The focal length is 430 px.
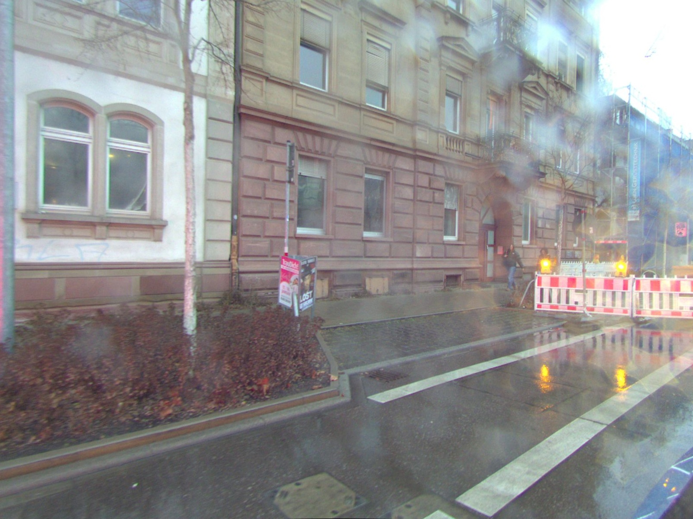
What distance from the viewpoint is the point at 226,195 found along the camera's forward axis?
941cm

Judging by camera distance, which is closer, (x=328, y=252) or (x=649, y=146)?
(x=328, y=252)

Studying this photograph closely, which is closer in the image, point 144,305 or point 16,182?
point 16,182

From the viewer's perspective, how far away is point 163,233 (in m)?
8.66

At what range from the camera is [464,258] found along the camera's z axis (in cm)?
1518

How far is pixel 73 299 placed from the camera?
7.64 meters

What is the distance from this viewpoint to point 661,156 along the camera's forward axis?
25.2 metres

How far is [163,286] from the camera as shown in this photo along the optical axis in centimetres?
853

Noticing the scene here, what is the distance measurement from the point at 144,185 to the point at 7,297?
118 inches

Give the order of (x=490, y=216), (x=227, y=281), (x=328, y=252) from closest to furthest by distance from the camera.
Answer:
1. (x=227, y=281)
2. (x=328, y=252)
3. (x=490, y=216)

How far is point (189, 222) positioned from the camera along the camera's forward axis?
902cm

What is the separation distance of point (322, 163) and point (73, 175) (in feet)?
18.7

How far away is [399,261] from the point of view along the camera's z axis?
13.1 m

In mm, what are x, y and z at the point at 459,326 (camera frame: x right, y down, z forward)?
(2284, 1304, 8738)

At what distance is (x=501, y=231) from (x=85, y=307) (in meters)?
15.2

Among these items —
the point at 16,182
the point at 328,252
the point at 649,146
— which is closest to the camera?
the point at 16,182

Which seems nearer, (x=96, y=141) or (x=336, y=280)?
(x=96, y=141)

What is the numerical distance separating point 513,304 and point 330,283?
196 inches

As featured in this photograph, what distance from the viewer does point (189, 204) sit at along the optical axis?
901cm

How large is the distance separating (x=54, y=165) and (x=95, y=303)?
2.48m

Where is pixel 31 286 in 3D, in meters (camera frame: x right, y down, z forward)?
(-5.33, 0.44, 7.21)

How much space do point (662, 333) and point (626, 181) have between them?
19722 mm

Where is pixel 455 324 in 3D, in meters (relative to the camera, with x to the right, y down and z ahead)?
(2.27, 1.29, 8.99)
